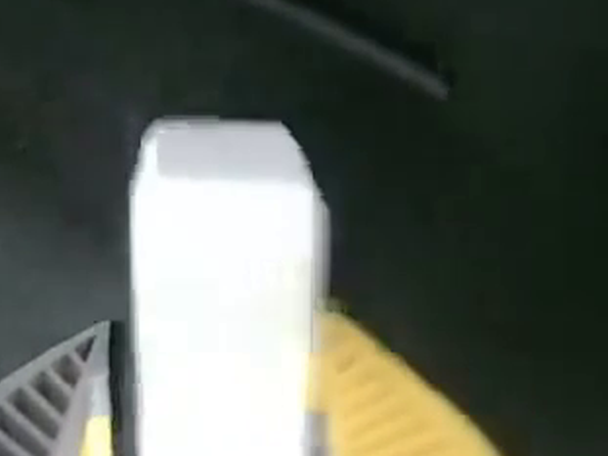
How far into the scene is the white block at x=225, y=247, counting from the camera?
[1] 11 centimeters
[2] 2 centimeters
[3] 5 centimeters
[1]
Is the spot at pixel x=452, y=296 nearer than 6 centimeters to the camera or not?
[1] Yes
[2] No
[2]
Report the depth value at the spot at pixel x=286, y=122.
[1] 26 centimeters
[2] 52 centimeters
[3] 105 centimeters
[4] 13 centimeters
[4]
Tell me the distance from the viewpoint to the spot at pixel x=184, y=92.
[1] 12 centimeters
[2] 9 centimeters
[1]
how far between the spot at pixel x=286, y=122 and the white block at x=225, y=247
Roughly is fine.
3 centimeters
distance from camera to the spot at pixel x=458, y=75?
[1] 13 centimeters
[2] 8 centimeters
[1]
